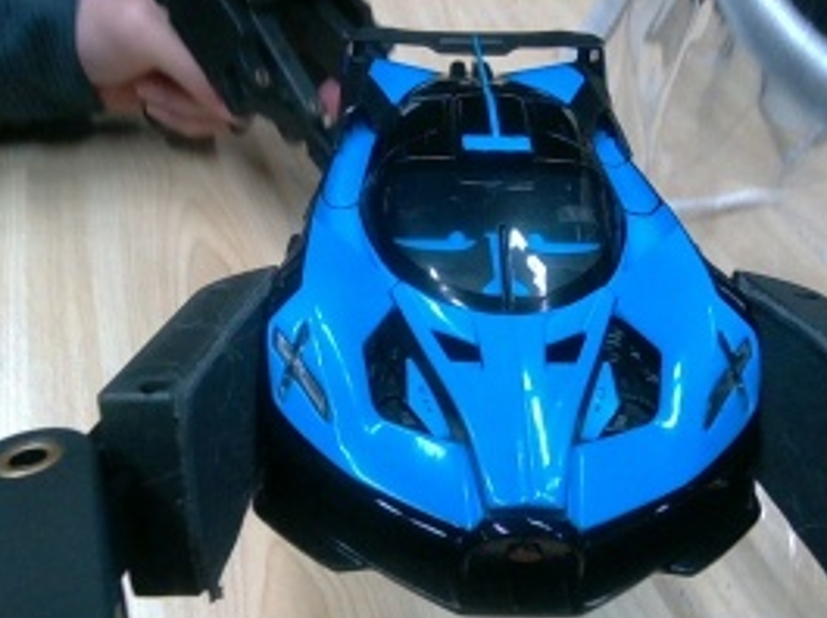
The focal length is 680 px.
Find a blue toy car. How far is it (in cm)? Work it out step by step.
Pixel: (513, 354)
Edge pixels: (270, 318), (751, 329)
Apparent size = sqrt((751 - 270)^2 + (329 - 318)^2) = 481 px
True size: about 6.0 cm
Distance from the camera = focal length * true size / apparent size = 680 * 6.0 / 481 = 8.5 cm
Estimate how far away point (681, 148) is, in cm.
43.1
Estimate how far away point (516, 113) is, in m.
0.099
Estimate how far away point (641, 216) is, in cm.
9.3
